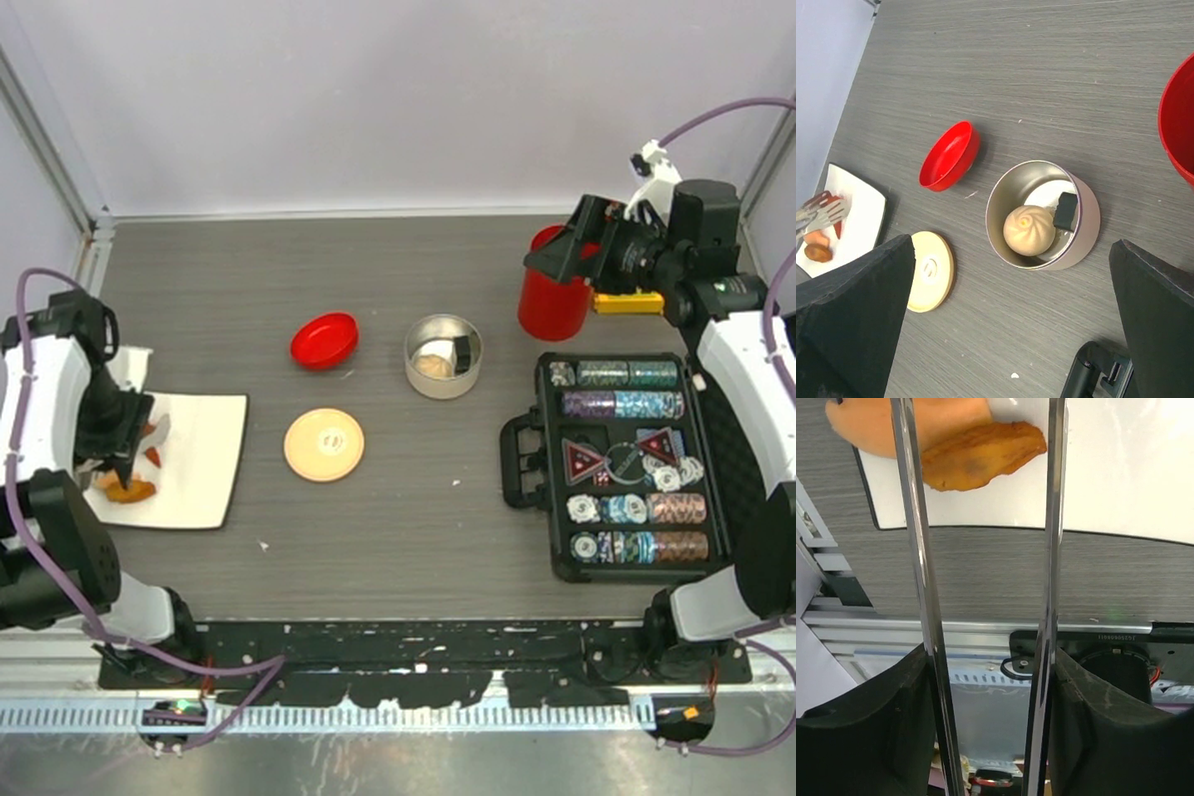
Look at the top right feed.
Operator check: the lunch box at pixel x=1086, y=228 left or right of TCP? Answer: right
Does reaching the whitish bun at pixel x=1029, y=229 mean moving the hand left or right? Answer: right
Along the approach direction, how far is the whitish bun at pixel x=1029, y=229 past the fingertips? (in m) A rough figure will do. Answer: about 0.15m
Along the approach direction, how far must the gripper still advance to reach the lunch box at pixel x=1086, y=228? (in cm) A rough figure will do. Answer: about 13cm
